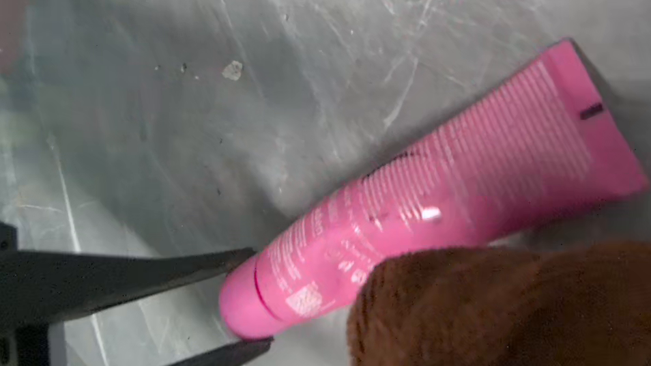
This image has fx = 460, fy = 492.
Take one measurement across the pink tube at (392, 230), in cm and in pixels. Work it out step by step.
True span ≈ 15.8 cm
Edges: (226, 322), (608, 112)
Span in the image = √((608 - 226)² + (322 - 112)²) = 436 px
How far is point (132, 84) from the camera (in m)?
0.256
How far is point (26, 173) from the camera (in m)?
0.320
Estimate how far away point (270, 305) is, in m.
0.171
